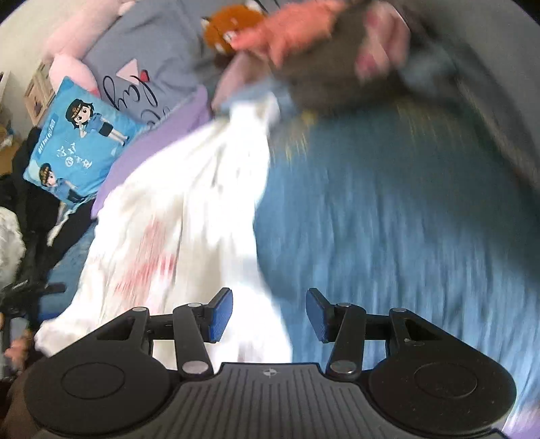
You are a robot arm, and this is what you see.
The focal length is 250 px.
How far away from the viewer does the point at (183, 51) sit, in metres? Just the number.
0.550
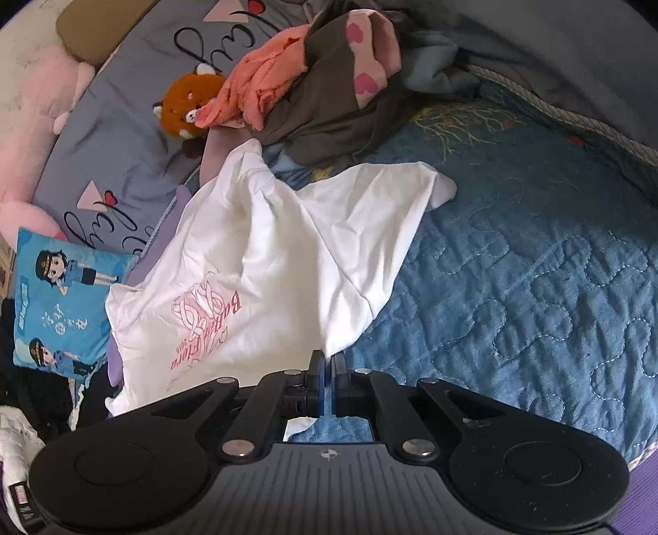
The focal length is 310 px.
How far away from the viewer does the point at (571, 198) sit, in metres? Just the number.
0.148
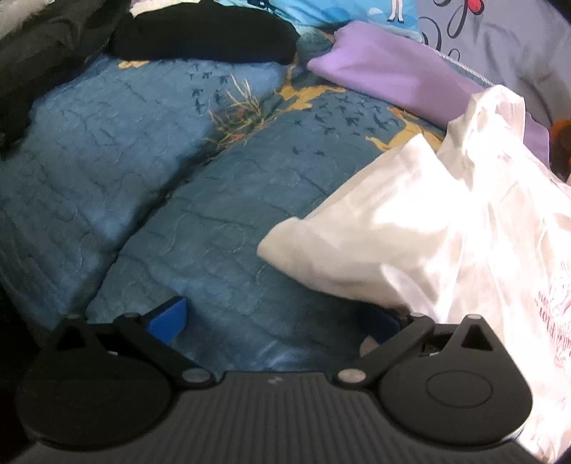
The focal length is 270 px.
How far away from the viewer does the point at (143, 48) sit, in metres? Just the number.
0.232
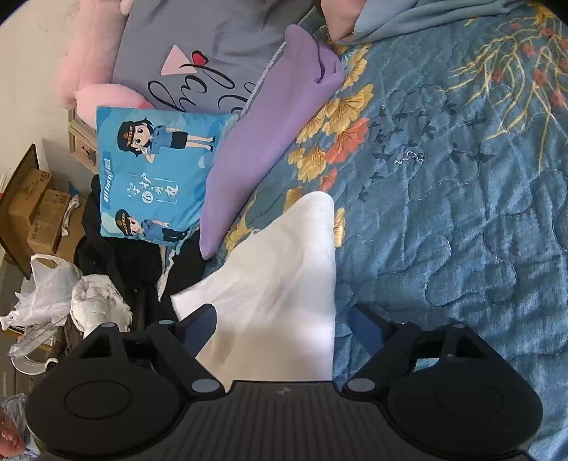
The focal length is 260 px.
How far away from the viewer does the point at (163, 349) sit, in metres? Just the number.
0.070
